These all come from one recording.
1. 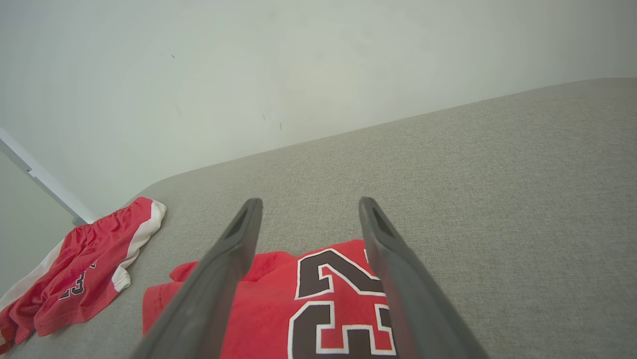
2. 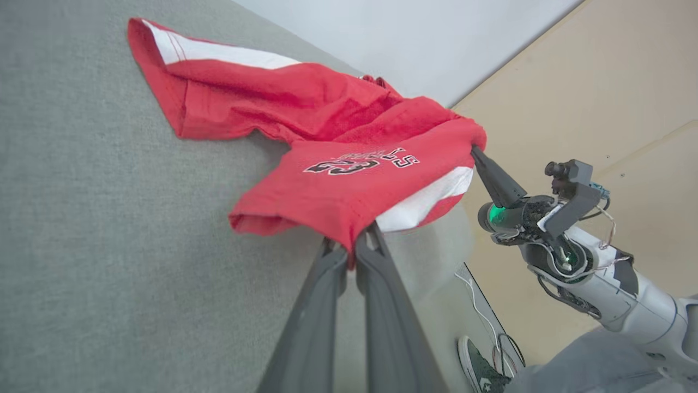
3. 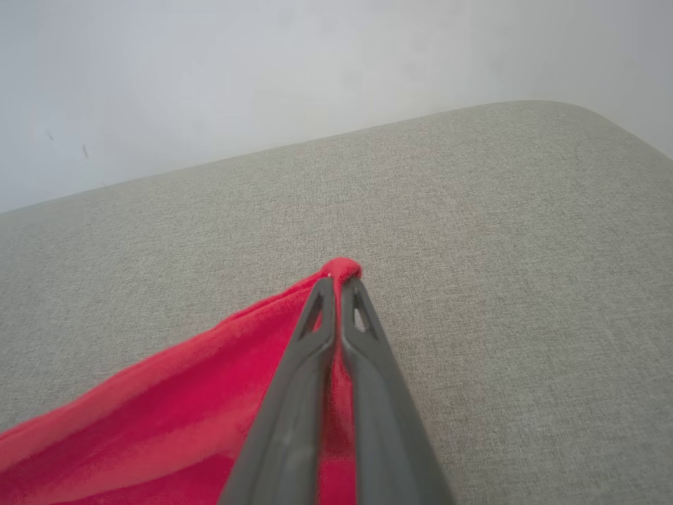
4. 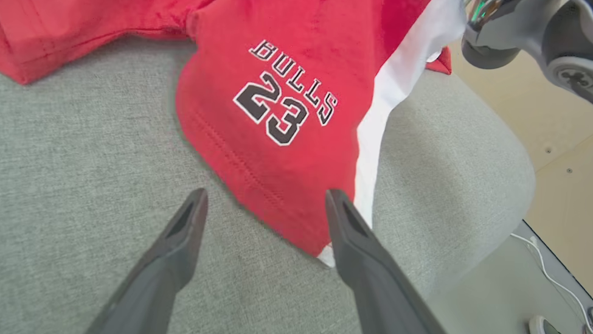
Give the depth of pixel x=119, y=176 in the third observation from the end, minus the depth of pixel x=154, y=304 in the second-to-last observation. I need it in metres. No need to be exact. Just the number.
-0.05
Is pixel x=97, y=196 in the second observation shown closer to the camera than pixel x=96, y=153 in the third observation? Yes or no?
yes
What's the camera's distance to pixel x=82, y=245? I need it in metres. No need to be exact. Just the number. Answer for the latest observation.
0.11
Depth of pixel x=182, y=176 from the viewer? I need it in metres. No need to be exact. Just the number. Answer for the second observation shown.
0.19
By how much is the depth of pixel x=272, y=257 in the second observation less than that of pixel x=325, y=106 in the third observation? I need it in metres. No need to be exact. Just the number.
0.25
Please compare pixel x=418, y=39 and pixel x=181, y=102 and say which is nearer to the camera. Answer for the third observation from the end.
pixel x=181, y=102
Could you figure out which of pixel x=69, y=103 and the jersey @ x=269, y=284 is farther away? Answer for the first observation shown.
pixel x=69, y=103
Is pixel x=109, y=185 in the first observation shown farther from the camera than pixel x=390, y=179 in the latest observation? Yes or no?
yes
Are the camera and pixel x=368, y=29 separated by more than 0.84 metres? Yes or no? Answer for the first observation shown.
no
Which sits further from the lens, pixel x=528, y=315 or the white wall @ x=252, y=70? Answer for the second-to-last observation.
white wall @ x=252, y=70
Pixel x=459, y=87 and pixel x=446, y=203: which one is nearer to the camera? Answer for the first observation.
pixel x=446, y=203
